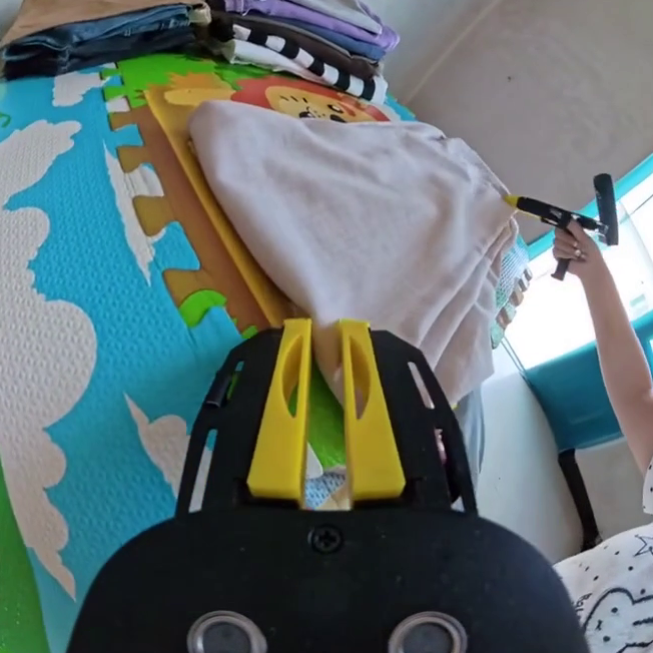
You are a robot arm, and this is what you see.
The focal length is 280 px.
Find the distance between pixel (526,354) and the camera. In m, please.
1.797 meters
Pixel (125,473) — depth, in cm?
11.8 centimeters
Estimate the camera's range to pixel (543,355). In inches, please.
67.3 inches
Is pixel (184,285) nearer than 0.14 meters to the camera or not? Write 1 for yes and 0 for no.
0
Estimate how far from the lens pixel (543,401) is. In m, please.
1.751 meters
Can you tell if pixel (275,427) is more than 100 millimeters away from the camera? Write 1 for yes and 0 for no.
0
